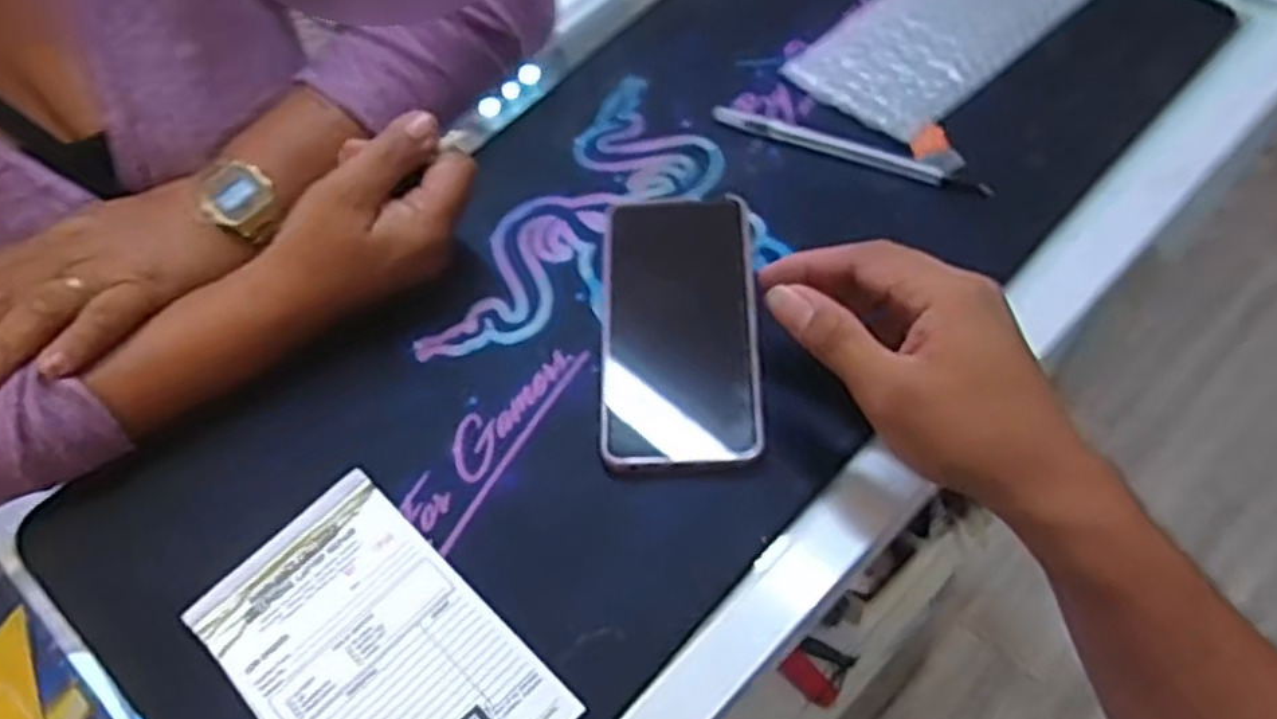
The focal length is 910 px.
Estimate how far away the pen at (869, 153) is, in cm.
51.6
